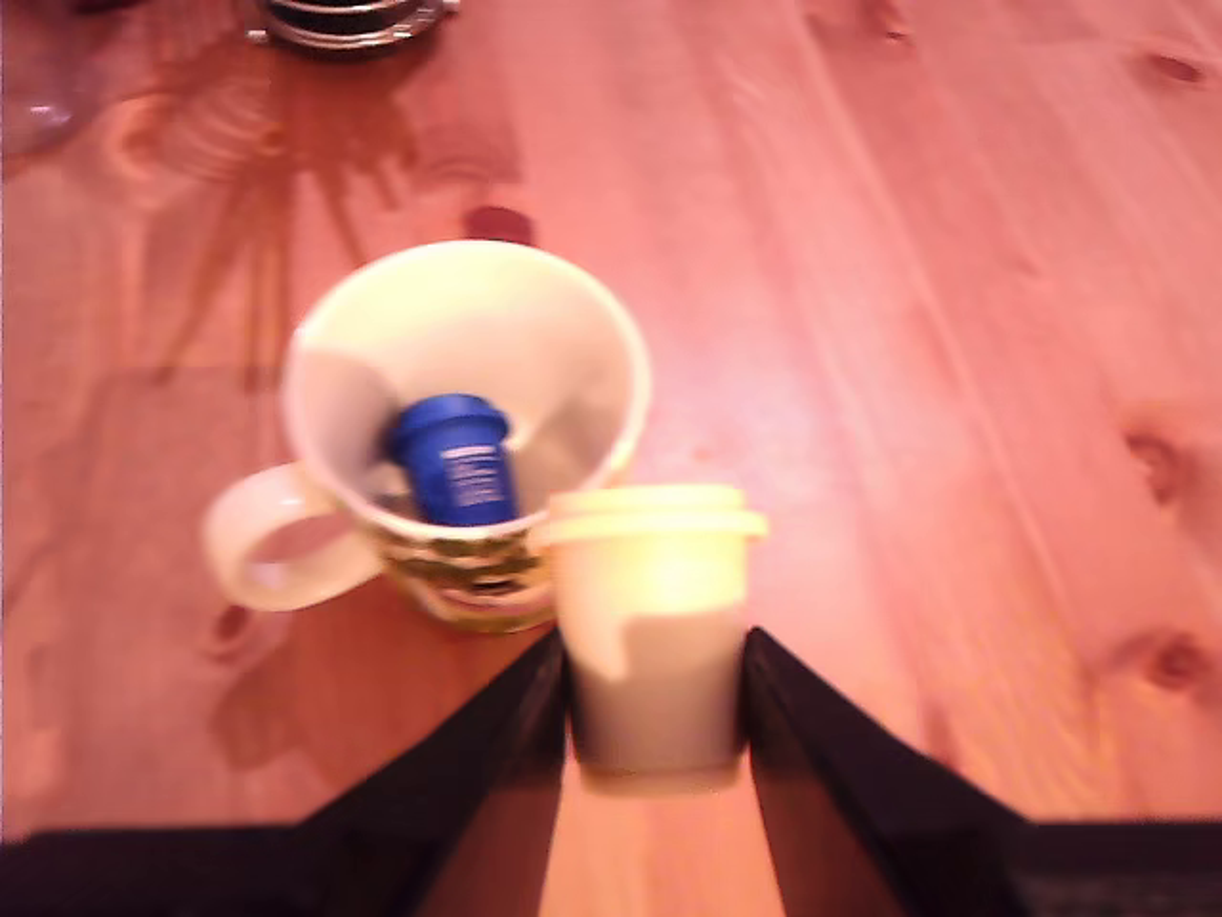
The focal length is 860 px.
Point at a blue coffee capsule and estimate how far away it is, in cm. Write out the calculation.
Position in the image: (453, 459)
Edges: (402, 468), (508, 454)
Size in pixels = sqrt((508 - 402)^2 + (468 - 454)^2) = 107 px
Actual size: about 2.9 cm
Distance = focal length * actual size / size in pixels = 860 * 2.9 / 107 = 23.3 cm
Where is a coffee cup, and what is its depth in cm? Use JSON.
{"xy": [365, 411], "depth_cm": 22.7}
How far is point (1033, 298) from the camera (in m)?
0.325
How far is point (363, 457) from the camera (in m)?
0.230
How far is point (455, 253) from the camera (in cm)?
21.5
